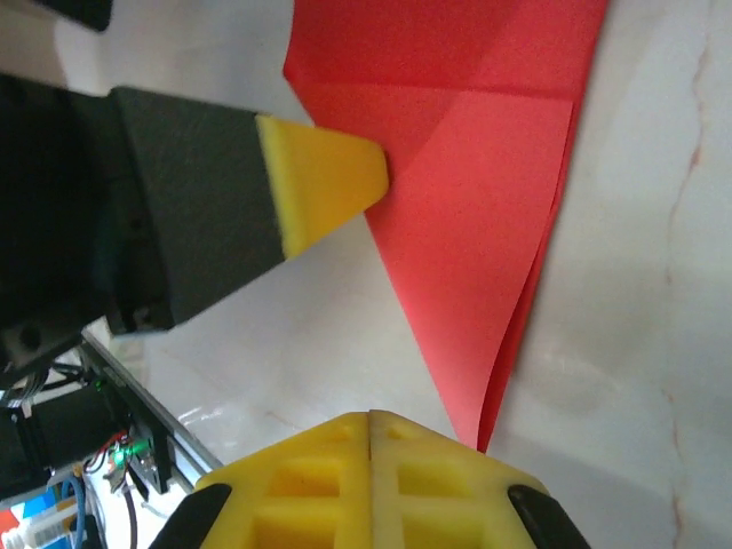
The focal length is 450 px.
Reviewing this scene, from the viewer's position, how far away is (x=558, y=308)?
0.105 m

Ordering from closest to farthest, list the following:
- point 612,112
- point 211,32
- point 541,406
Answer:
point 612,112, point 541,406, point 211,32

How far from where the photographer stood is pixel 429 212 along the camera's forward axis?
12.5 centimetres

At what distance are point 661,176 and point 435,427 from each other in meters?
0.094

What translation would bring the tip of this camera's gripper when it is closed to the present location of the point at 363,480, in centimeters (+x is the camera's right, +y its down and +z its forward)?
(-0.1, -0.4, -2.9)

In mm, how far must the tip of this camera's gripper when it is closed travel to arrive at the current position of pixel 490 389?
45

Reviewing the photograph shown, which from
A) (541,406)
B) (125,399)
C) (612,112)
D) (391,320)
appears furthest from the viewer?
(125,399)

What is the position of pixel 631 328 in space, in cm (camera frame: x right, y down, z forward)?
(5.7, 1.2, 9.5)

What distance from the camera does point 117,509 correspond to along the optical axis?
0.547 meters

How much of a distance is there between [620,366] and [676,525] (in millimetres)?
37

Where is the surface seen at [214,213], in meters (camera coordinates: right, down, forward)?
(-0.036, -0.015, 0.108)

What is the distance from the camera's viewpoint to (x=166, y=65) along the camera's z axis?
0.709 feet

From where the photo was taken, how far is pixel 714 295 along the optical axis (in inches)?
3.28

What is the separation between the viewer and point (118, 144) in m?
0.109

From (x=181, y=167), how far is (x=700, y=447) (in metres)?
0.128

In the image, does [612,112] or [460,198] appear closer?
[612,112]

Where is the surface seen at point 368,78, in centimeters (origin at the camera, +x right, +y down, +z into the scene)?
(0.2, -5.7, 13.1)

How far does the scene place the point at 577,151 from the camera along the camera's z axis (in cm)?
9.5

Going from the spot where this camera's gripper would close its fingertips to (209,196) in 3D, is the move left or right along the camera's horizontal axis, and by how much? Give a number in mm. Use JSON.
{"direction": "left", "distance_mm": 38}

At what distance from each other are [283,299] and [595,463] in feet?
0.412

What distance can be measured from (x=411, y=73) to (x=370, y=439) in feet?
0.306

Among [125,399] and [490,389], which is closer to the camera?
[490,389]

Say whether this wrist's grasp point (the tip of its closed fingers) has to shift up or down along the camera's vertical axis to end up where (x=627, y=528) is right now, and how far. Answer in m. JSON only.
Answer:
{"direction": "down", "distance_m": 0.026}

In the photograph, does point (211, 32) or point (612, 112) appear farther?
point (211, 32)

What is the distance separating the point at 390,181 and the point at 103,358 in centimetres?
42.4

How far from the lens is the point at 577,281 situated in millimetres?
101

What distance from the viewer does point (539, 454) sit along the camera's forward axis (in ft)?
0.385
